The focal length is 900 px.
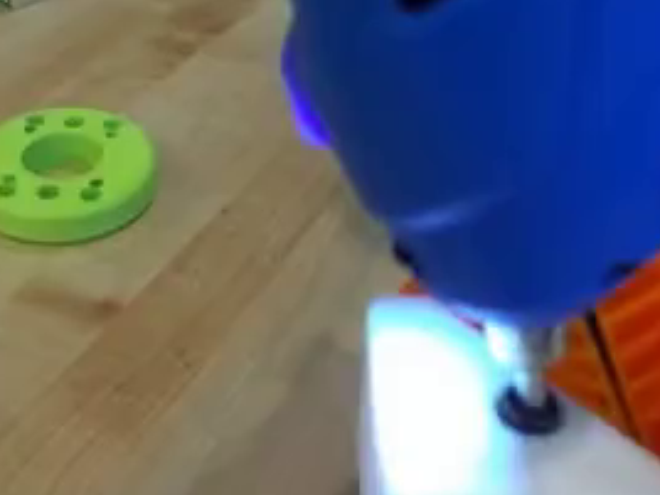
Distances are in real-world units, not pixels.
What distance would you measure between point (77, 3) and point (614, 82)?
1.781 feet

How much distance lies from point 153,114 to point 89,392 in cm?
19.5

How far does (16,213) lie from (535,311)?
322 mm

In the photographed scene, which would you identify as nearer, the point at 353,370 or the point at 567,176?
the point at 567,176

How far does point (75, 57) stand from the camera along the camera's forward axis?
1.759 ft

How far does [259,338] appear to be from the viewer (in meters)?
0.38

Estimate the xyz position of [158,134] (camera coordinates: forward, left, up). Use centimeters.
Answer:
(48.4, 9.3, 6.2)

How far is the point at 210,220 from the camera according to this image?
433 mm

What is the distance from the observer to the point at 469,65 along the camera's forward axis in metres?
0.10

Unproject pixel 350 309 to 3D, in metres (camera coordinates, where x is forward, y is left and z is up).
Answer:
(0.396, -0.009, -0.027)

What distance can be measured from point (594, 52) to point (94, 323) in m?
0.31

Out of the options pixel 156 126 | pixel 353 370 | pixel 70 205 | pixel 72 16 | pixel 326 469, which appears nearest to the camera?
pixel 326 469

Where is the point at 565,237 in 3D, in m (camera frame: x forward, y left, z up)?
(0.118, -0.031, 0.001)

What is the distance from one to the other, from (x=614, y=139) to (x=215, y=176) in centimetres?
36.4

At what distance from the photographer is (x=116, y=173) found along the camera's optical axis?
0.42m

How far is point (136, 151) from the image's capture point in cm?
43.9

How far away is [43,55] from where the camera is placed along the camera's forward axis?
1.749 feet

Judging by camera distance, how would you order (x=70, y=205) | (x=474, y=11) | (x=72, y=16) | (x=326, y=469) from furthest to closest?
1. (x=72, y=16)
2. (x=70, y=205)
3. (x=326, y=469)
4. (x=474, y=11)

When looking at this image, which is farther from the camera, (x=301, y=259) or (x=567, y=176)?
(x=301, y=259)

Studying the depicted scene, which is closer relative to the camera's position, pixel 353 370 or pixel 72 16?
pixel 353 370

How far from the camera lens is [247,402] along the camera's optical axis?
0.35 meters

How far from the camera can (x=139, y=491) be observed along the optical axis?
0.32 metres
